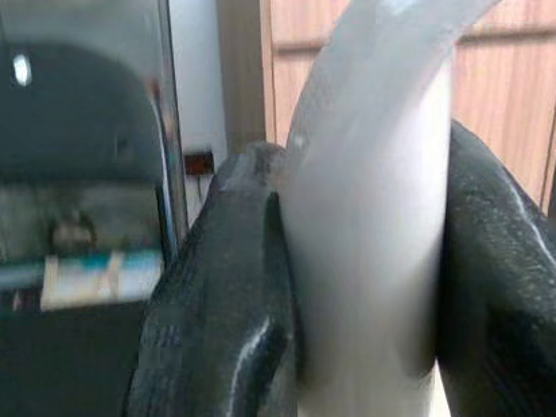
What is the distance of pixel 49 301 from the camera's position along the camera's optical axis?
40.22 inches

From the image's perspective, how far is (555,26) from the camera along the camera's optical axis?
911 millimetres

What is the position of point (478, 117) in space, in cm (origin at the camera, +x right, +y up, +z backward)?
(35.5, 16.1, -94.7)

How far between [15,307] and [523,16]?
1056mm

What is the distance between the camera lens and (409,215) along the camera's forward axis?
0.202 ft

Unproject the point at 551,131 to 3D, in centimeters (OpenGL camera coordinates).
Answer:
(51.0, 14.4, -99.4)

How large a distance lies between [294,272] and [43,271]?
3.826 feet

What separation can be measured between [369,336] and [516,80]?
986 millimetres

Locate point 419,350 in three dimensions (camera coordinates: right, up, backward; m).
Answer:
(0.018, -0.019, -0.072)

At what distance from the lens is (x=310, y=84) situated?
0.066 meters

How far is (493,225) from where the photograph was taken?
0.205 feet

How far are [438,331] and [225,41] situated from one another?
3.794ft

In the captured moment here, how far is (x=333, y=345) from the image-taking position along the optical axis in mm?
71

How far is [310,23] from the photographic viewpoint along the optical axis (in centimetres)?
83.4

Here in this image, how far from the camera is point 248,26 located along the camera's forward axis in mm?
908

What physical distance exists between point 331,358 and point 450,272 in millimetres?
19

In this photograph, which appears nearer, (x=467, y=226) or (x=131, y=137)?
(x=467, y=226)

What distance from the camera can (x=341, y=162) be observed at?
2.40 inches

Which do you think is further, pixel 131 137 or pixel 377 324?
pixel 131 137

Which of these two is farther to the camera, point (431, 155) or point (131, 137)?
point (131, 137)

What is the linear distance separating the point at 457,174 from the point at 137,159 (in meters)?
0.636
